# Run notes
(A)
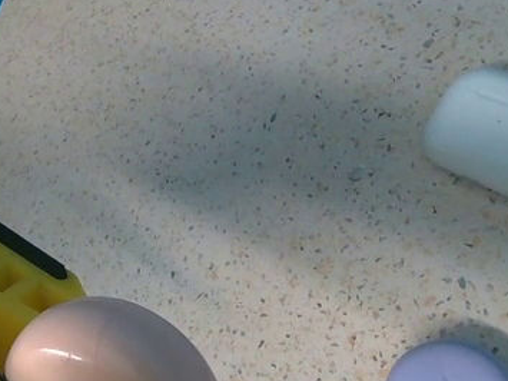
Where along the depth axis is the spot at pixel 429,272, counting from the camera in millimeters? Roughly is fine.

246

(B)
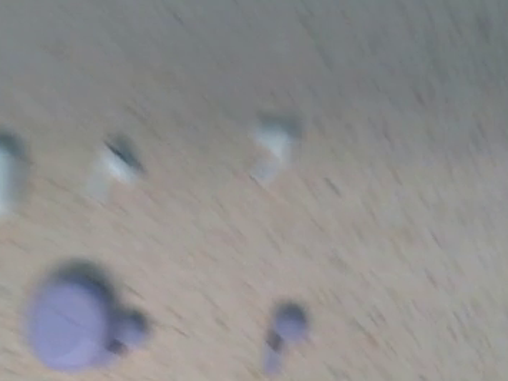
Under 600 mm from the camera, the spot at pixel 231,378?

Yes.

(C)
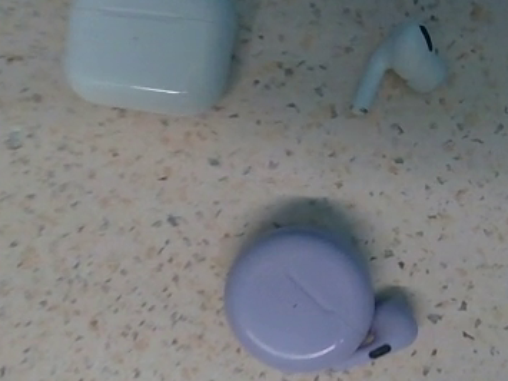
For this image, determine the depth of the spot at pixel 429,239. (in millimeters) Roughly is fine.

196

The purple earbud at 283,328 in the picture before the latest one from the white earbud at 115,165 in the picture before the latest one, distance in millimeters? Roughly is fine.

119

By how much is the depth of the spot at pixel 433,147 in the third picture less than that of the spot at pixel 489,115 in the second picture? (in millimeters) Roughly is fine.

83

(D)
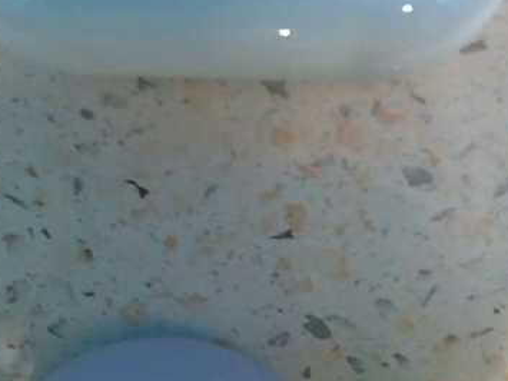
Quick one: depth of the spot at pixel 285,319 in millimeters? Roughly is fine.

85

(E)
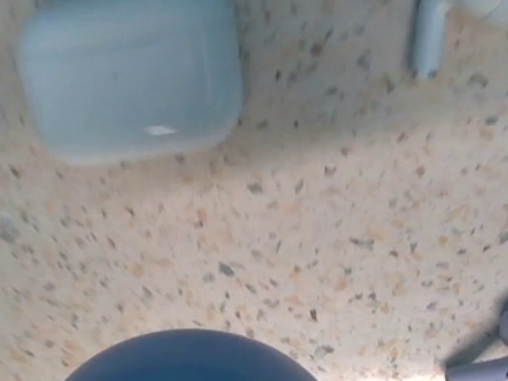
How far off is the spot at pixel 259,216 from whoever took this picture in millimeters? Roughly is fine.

165

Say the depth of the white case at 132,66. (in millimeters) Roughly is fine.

140

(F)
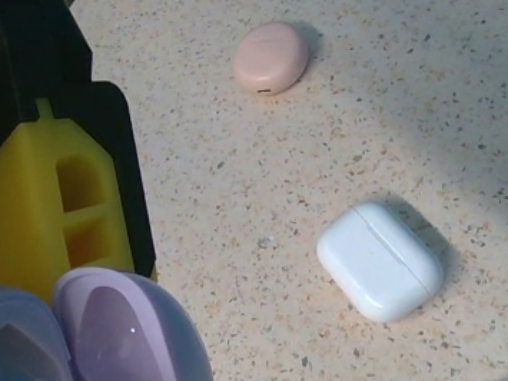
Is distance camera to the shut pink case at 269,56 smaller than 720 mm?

Yes.

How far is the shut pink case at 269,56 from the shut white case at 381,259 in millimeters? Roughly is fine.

153

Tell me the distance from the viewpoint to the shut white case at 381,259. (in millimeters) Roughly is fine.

276

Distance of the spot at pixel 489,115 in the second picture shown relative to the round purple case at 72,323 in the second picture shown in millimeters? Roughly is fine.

223

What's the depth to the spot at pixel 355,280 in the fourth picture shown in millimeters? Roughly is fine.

84

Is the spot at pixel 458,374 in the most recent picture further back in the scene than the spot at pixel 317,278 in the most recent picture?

No.

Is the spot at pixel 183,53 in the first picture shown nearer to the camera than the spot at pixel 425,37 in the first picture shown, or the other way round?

spot at pixel 425,37 in the first picture shown

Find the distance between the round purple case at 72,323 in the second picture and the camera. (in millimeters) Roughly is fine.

266

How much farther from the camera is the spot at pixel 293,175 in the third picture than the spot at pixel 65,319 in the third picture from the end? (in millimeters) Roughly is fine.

121

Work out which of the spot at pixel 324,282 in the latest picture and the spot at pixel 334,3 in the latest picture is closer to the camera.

spot at pixel 324,282 in the latest picture

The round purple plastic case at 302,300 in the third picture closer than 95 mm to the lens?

No.

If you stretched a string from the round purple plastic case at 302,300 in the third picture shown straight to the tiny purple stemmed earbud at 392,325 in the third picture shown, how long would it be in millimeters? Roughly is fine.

32

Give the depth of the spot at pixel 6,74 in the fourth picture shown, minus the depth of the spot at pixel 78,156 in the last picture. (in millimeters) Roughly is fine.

-27

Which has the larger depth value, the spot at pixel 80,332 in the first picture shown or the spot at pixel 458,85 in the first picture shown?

spot at pixel 458,85 in the first picture shown

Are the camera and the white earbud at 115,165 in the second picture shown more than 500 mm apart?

No.

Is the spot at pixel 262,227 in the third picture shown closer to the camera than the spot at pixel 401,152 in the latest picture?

Yes.

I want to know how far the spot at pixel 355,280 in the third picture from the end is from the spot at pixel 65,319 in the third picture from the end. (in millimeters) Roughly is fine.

44

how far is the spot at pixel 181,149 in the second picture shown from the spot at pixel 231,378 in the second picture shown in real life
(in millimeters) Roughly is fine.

120

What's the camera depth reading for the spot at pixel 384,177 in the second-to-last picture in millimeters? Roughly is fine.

160

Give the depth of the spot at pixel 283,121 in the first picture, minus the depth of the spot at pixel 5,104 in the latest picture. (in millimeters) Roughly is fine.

225

